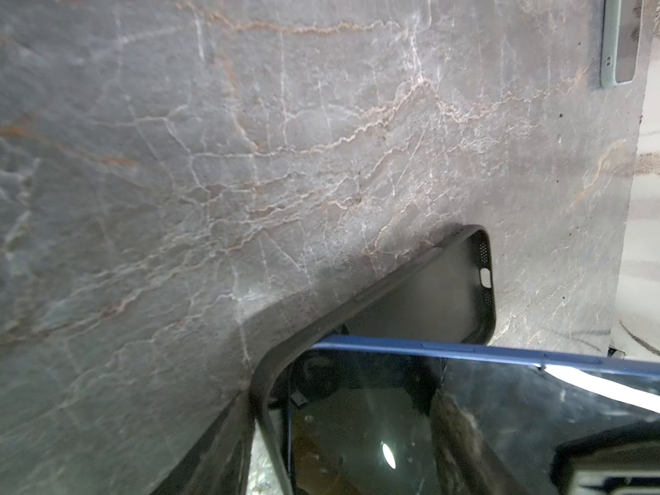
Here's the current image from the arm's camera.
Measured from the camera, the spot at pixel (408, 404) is 12.7 cm away.
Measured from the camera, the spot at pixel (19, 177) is 6.6 cm away.
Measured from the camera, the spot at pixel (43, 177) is 6.8 cm away.
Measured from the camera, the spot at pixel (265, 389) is 9.6 cm away.
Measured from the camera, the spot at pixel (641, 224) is 42.6 cm away.
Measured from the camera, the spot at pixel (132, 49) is 7.3 cm away.
